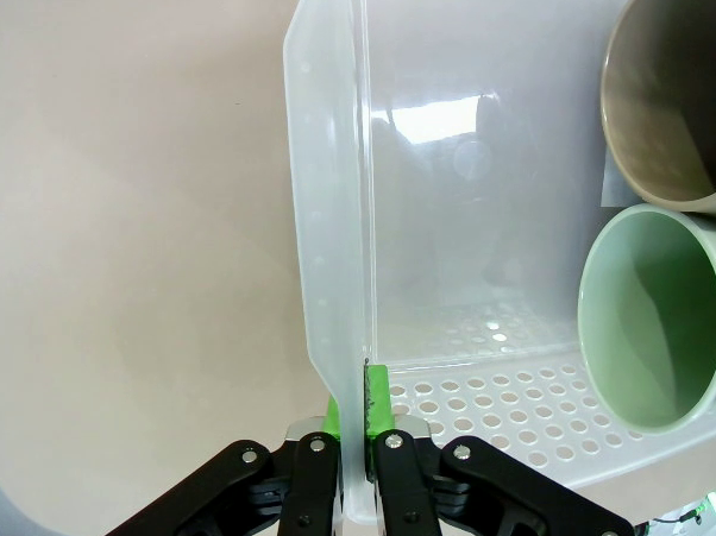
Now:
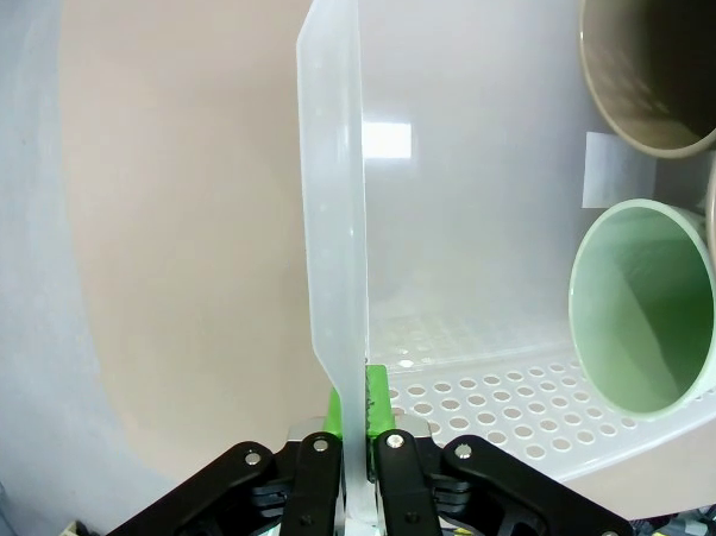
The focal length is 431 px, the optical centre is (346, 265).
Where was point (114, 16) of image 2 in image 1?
out of view
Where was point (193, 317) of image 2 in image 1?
out of view
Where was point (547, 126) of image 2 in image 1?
[176, 214]
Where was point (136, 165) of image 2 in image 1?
out of view
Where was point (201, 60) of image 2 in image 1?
out of view
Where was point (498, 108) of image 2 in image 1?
[118, 211]
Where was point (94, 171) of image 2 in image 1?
out of view
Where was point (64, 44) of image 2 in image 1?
out of view
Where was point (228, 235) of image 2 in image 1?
out of view
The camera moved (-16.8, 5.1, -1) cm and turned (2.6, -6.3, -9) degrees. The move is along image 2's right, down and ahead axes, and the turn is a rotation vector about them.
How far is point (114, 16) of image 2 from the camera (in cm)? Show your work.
Same point in image 1: out of view, so can't triangulate
Estimated depth ~ 23.7 cm
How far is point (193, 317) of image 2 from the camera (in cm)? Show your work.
Same point in image 1: out of view, so can't triangulate
Estimated depth ~ 29.7 cm
